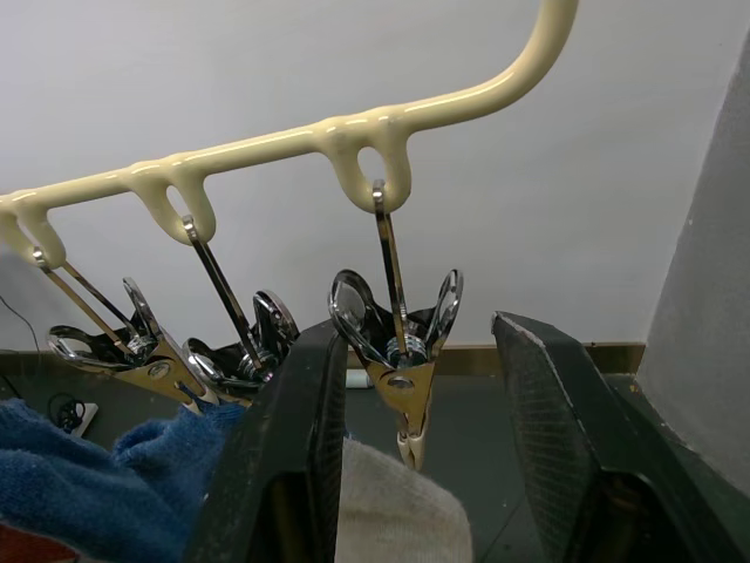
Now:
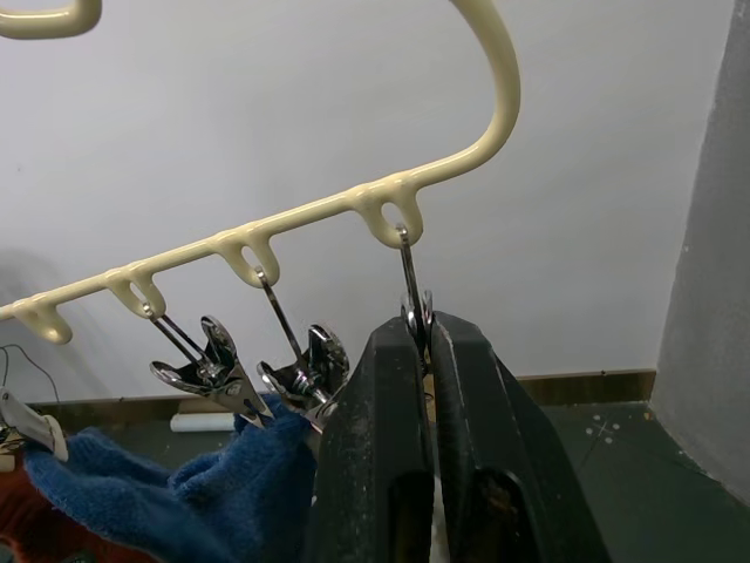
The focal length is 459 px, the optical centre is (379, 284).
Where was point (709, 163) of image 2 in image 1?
[724, 132]
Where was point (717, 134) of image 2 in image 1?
[737, 100]
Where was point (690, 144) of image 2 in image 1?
[707, 111]
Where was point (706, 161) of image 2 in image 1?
[721, 129]
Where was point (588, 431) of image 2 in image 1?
hidden
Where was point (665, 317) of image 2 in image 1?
[660, 291]
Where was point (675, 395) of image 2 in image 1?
[663, 369]
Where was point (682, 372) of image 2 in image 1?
[672, 347]
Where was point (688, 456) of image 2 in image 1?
[670, 429]
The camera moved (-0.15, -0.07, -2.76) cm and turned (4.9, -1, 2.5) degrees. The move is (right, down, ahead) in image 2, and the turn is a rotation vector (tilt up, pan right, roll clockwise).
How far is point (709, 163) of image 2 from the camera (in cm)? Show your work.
In image 1: (724, 132)
Lens distortion: small
Without the rotation = (724, 132) rotated by (-4.9, 1, -2.5) degrees = (722, 158)
Disparity in x = 722 − 709 = 13 px
Pixels from centre = 722 − 379 = 343 px
Depth = (focal length × move right − pixels from centre × move ahead) / disparity = (459 × (-0.15) − 343 × (-2.76)) / 13 = (-68.85 − (-946.68)) / 13 = 877.83 / 13 = 67.5 cm
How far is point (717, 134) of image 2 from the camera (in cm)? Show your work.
In image 1: (737, 100)
Lens distortion: small
Without the rotation = (737, 100) rotated by (-4.9, 1, -2.5) degrees = (731, 127)
Disparity in x = 731 − 717 = 14 px
Pixels from centre = 731 − 379 = 352 px
Depth = (focal length × move right − pixels from centre × move ahead) / disparity = (459 × (-0.15) − 352 × (-2.76)) / 14 = (-68.85 − (-971.52)) / 14 = 902.67 / 14 = 64.5 cm
